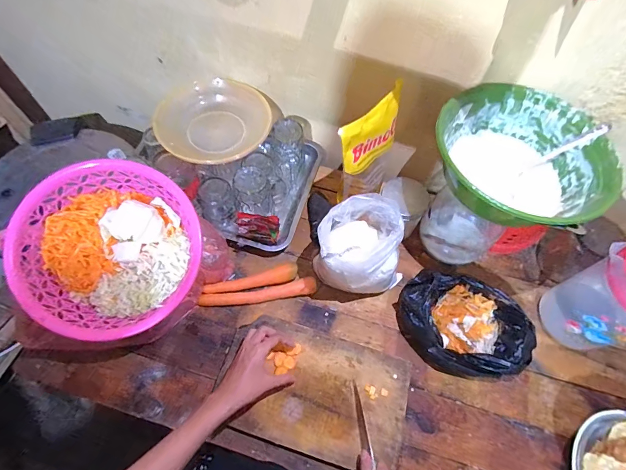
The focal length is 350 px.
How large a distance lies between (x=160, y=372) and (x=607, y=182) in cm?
72.4

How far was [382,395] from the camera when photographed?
0.568m

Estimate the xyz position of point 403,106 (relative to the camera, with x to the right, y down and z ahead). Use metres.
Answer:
(0.173, -0.245, 0.673)

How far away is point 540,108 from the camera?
1.822ft

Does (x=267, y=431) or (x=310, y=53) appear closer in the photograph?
(x=267, y=431)

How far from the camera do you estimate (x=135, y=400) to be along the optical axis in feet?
1.823

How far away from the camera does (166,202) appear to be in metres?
0.585

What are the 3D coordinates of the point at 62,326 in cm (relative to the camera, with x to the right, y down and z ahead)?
(-35.6, 13.0, 50.0)

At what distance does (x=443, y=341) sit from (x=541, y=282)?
0.269m

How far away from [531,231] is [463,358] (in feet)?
0.971

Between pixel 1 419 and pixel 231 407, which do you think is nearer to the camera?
pixel 231 407

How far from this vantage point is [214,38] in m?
0.699

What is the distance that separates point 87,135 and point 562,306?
43.89 inches

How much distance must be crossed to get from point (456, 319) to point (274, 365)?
336 millimetres

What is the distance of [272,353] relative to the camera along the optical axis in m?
0.585

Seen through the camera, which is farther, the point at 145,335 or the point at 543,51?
the point at 145,335

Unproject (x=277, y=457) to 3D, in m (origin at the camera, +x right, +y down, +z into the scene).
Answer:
(-0.053, 0.334, 0.527)

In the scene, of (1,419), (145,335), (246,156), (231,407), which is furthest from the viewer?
(1,419)

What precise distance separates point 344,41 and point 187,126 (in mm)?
338

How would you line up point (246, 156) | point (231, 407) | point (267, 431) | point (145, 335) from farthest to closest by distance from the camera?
point (246, 156) → point (145, 335) → point (267, 431) → point (231, 407)

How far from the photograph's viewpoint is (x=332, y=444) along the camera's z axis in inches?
20.95

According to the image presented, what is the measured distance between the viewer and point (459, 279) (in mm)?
654

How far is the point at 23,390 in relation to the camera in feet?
3.896
